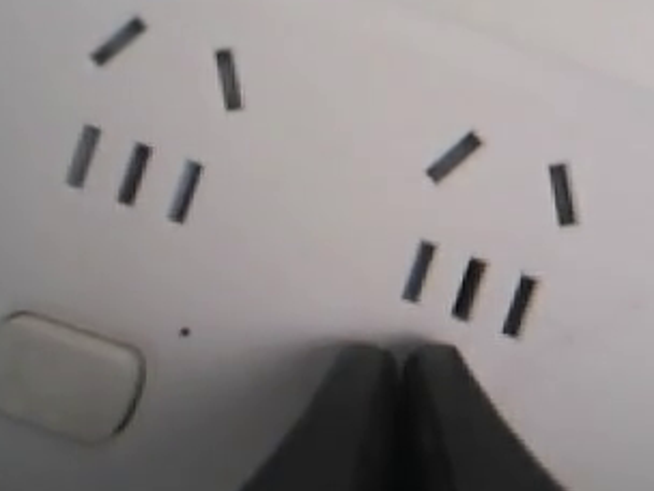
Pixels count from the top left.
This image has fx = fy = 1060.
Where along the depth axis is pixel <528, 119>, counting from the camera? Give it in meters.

Around 0.126 meters

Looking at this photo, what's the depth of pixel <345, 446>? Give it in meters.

Around 0.093 meters

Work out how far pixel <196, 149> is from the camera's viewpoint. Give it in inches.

Around 5.0 inches

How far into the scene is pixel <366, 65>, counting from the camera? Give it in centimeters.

Around 12.6 centimeters

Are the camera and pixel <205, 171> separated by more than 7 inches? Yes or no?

No

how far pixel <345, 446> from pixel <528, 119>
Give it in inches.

Around 2.0 inches

